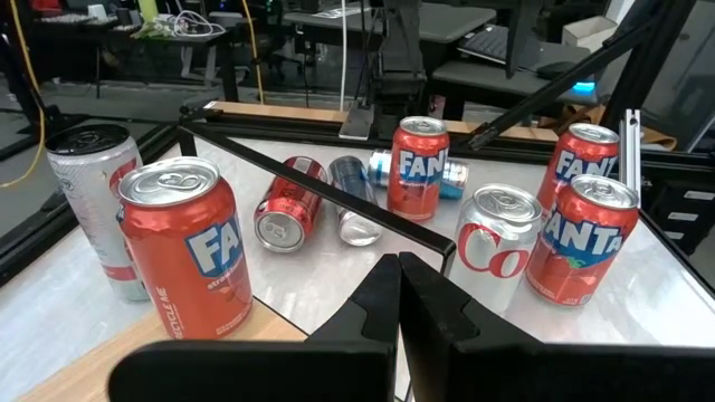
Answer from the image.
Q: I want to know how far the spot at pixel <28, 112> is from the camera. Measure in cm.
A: ~227.9 centimeters
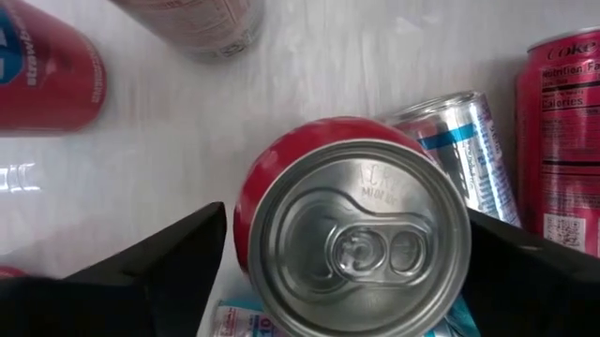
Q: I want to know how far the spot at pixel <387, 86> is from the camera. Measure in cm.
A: ~19.6 centimeters
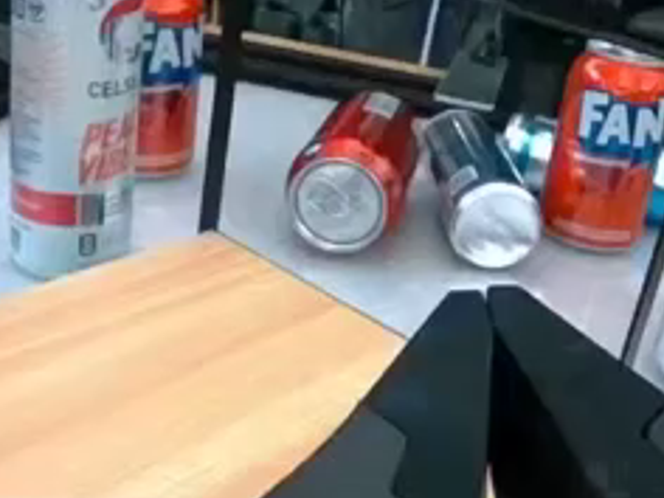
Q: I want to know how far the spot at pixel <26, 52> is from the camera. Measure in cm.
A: ~39.4 centimeters
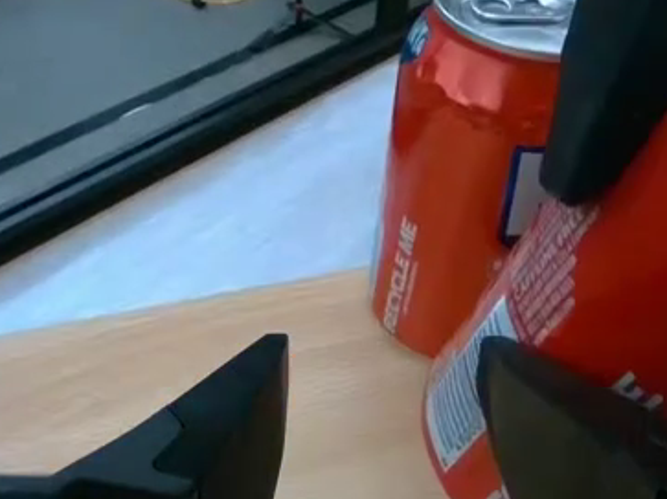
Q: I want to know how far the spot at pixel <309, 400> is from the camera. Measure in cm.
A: ~20.4 centimeters
